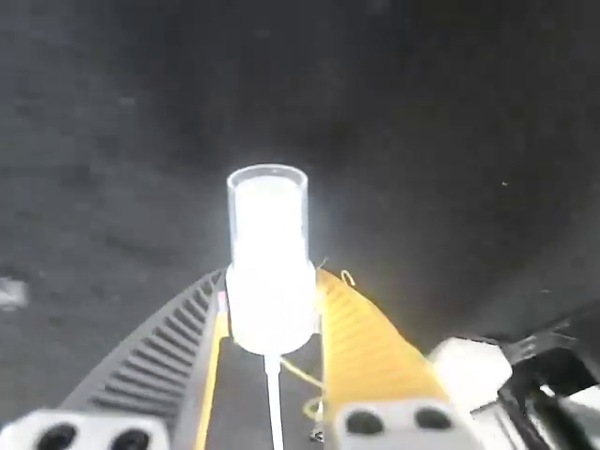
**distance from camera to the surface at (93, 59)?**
~3.9 inches

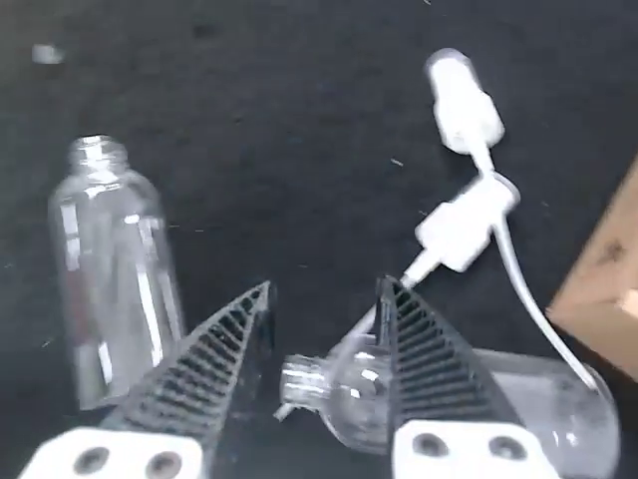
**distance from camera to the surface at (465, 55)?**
~8.9 inches

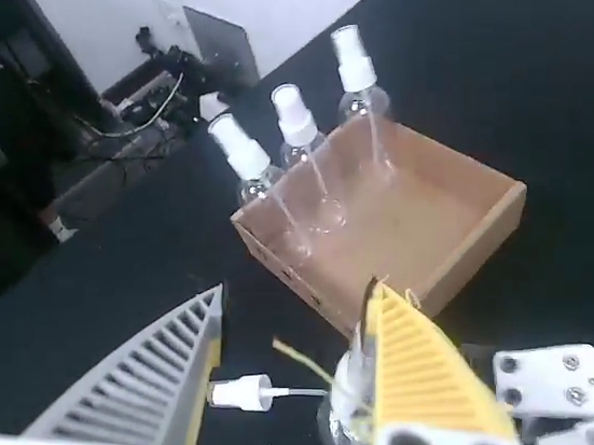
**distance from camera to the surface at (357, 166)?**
~16.3 inches

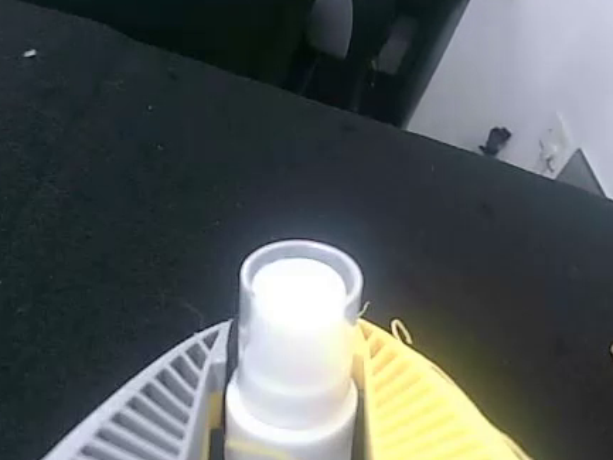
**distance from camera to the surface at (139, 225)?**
~11.5 inches

